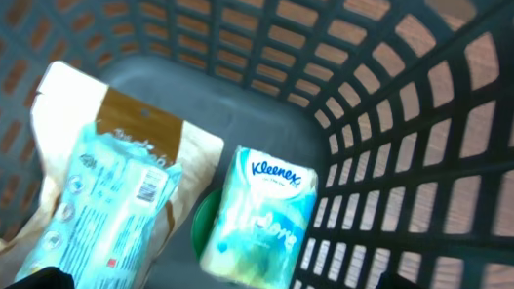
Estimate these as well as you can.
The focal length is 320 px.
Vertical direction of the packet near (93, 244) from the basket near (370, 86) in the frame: down
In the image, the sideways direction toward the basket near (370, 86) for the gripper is right.
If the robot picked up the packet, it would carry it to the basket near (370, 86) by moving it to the right in the frame.
